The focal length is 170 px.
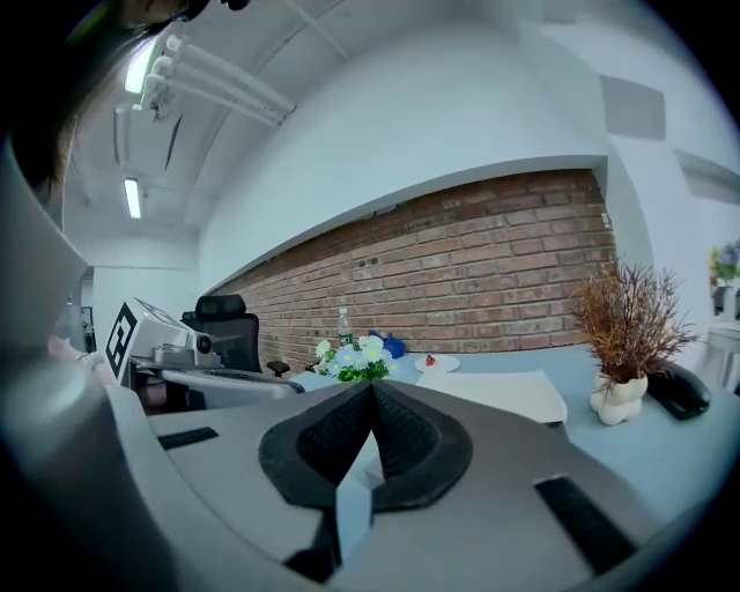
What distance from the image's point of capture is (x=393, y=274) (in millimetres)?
796

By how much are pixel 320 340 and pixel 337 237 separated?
63.4 cm

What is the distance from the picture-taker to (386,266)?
2.671 ft

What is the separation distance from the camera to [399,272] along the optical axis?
78.1cm

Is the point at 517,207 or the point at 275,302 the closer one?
the point at 517,207

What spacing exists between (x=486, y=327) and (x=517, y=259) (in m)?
0.286

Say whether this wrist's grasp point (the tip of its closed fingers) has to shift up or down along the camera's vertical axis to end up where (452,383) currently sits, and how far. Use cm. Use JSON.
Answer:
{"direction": "down", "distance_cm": 11.8}

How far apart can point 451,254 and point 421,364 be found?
1.456 feet

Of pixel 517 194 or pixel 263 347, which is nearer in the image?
pixel 517 194

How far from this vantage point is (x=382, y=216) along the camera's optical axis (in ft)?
2.681

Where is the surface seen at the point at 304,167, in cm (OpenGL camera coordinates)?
(-42.2, 81.3, -91.9)

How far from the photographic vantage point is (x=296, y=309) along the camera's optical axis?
46.21 inches

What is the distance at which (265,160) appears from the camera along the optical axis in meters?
1.237

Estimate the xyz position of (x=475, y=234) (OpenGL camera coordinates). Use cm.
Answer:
(41.3, 24.3, -61.1)

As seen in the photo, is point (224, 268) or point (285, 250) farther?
point (224, 268)

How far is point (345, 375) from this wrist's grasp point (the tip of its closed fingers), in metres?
0.249

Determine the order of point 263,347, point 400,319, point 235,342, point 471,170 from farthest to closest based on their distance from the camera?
point 263,347
point 235,342
point 400,319
point 471,170

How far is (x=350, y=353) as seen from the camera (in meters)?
0.316

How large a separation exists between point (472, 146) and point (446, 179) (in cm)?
16.6

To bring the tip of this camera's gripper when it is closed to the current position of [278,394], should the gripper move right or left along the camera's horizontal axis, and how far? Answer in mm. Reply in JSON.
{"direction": "left", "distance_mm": 51}

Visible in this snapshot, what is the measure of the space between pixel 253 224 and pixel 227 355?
1060 mm

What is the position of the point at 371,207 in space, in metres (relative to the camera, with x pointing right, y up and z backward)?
(0.001, 0.400, -0.743)

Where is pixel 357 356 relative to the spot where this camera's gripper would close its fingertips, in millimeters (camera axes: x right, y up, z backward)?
(-18, -61, -206)

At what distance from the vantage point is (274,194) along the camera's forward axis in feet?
3.601

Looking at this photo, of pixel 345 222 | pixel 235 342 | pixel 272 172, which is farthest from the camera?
pixel 272 172

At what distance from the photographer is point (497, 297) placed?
22.70 inches

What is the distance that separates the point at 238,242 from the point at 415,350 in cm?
183.5
